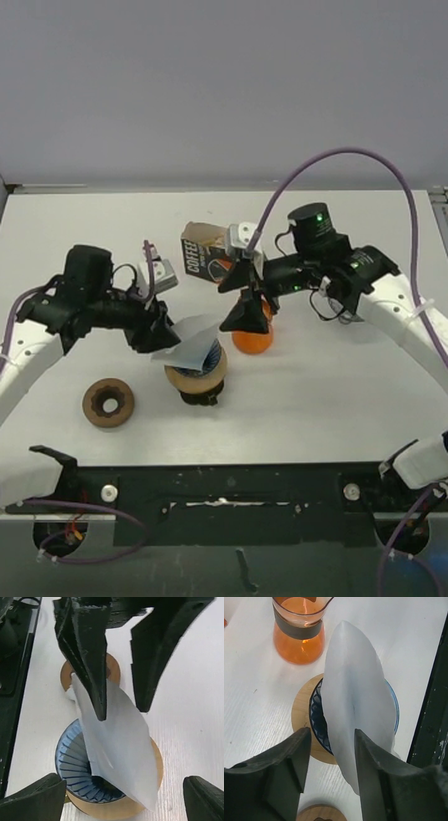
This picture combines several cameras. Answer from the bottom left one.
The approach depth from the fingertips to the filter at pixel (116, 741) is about 3 inches.
